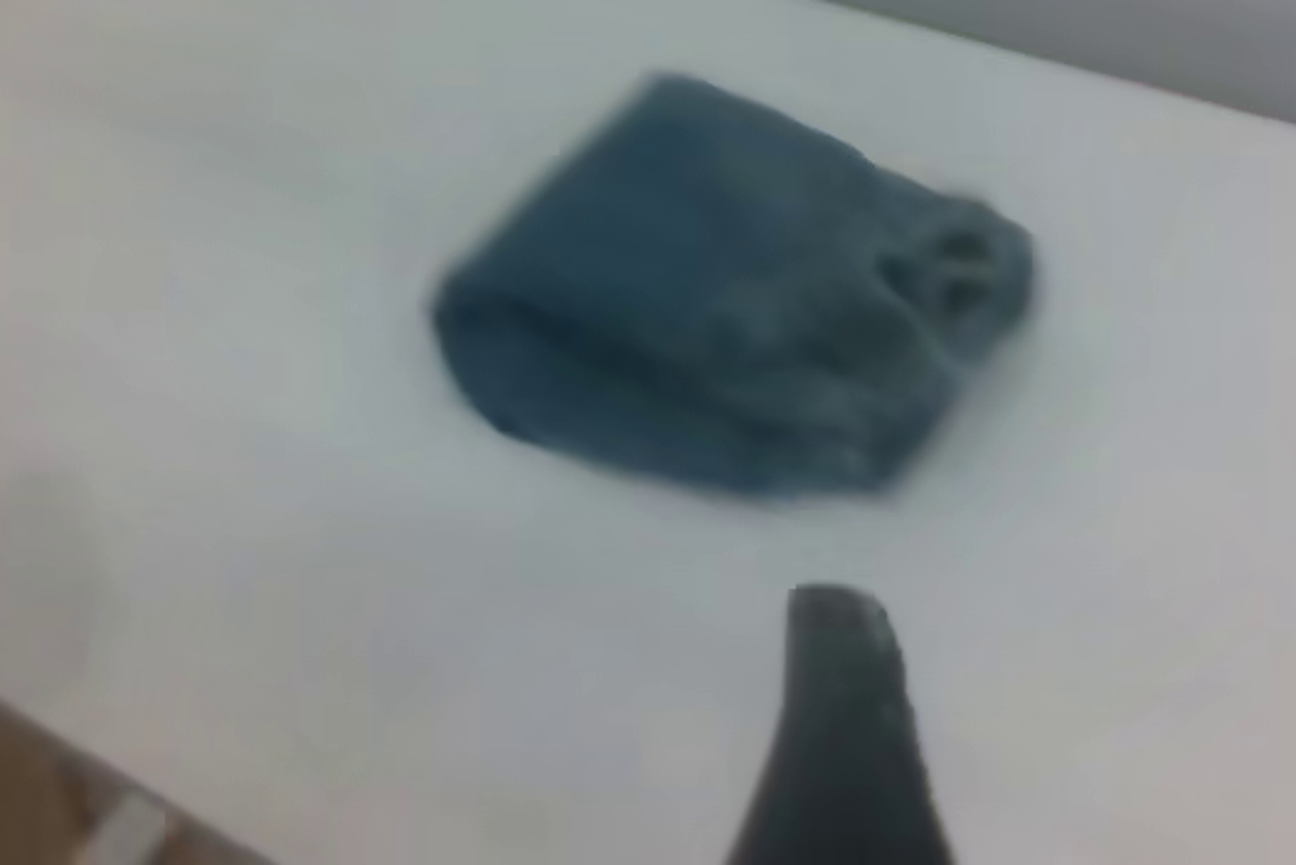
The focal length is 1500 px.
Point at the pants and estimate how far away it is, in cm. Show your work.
Pixel: (710, 299)
Endpoints: (510, 213), (948, 410)
Span in pixels = √((948 − 510)² + (410 − 213)²) = 480 px
Physical span ≈ 23.3 cm
Distance = focal length × physical span / span in pixels = 1500 × 23.3 / 480 = 72.8 cm
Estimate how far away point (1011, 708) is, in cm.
60.1
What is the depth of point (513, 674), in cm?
62.2
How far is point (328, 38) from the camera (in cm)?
93.6
